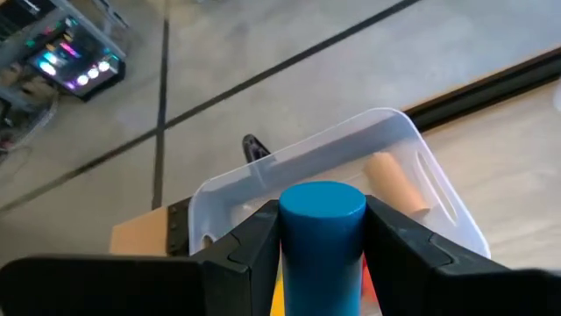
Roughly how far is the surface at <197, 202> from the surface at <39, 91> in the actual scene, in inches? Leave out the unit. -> 143.6
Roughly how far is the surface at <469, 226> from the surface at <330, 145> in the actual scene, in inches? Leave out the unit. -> 4.5
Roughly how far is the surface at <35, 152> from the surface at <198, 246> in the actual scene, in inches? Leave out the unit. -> 123.2
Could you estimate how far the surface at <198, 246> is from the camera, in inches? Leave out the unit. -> 9.3
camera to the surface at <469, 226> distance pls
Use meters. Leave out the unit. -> 0.165
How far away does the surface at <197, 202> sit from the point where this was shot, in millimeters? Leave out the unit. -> 250
